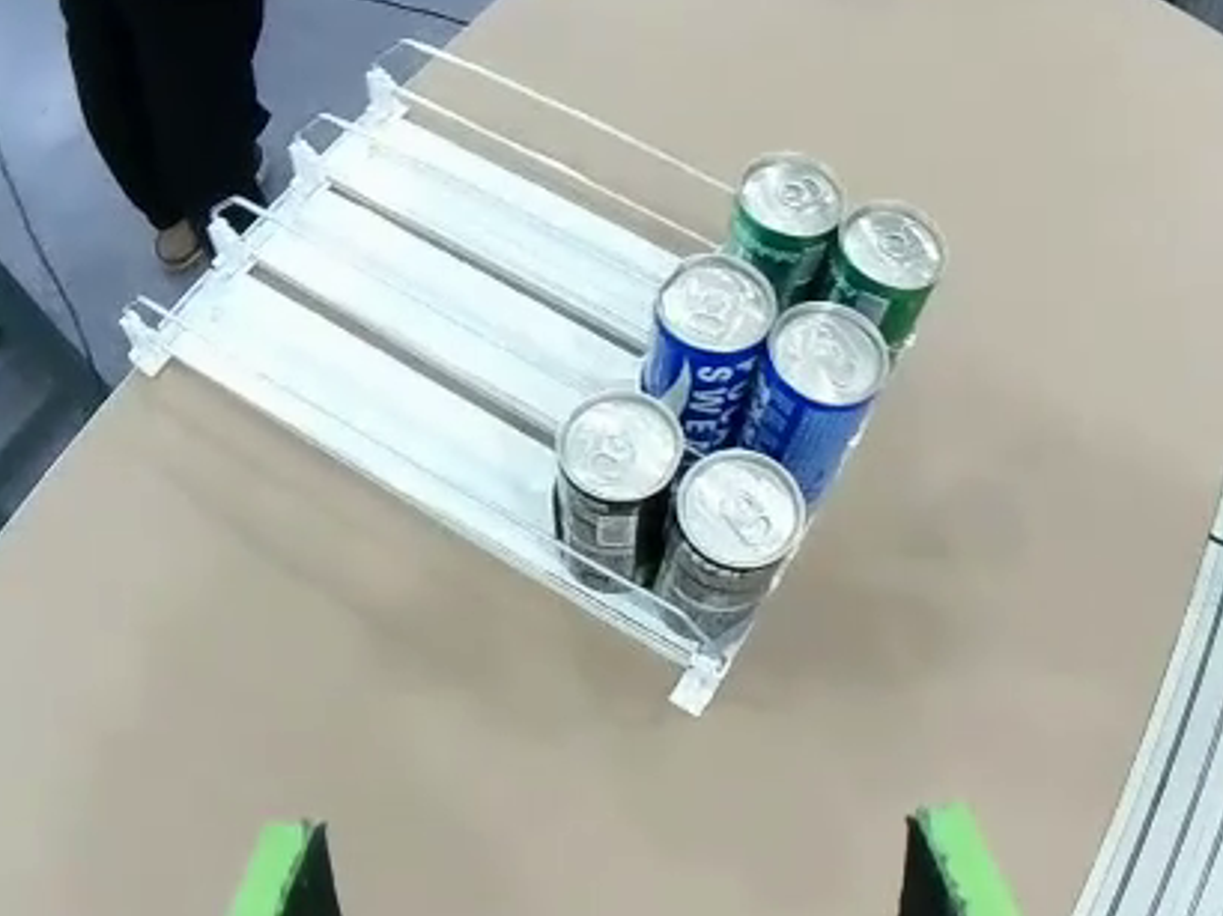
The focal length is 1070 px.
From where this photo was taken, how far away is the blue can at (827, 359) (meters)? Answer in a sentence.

Relative to the camera, the blue can at (827, 359) sits at a depth of 0.448 metres.

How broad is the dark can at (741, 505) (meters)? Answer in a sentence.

To fit around the dark can at (741, 505), the fingers should spread 0.048 metres.

